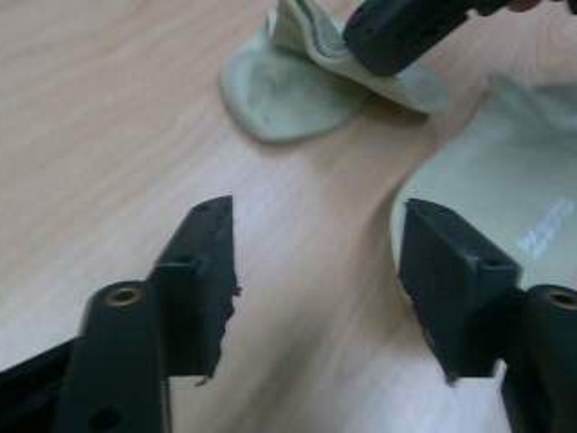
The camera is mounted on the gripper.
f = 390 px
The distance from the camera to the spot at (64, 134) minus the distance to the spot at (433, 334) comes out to 0.10 m.
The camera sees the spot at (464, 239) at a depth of 0.08 m.
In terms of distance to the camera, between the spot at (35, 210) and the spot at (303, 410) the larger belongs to the spot at (35, 210).
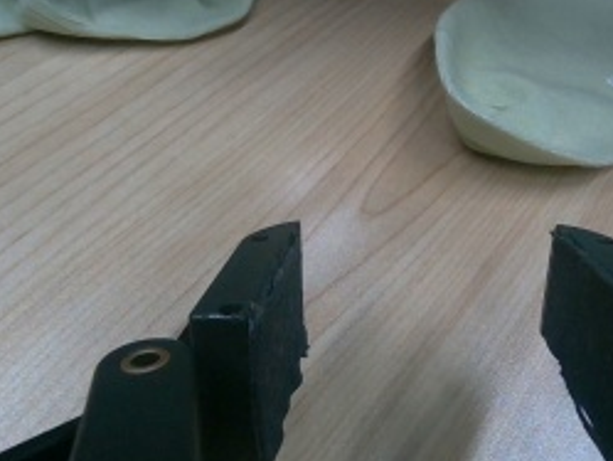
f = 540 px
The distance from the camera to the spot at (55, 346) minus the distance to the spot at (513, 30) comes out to -0.06 m.
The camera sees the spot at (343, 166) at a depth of 0.15 m.
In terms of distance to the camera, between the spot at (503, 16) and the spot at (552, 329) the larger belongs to the spot at (503, 16).
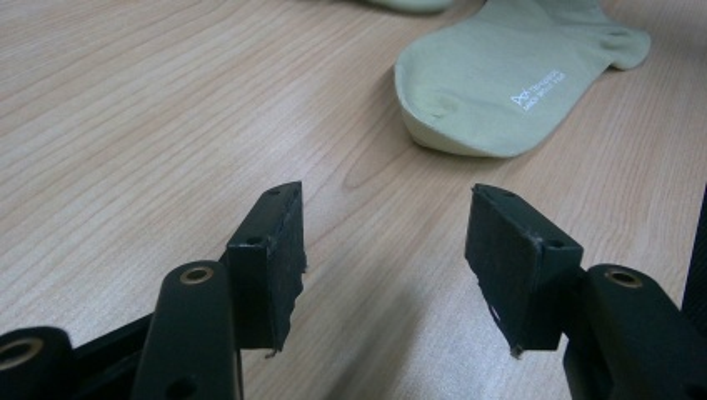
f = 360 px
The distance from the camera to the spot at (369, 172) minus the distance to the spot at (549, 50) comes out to -0.06 m.
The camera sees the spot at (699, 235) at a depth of 0.15 m.
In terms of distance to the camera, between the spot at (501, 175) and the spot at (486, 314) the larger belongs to the spot at (501, 175).
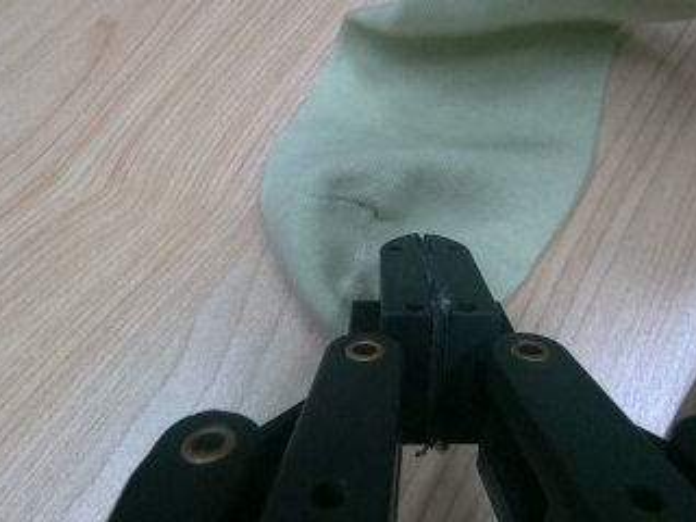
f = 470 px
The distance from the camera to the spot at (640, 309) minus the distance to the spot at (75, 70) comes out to -0.05 m.
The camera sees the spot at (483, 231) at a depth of 0.10 m.
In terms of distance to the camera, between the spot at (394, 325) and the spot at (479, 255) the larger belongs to the spot at (479, 255).
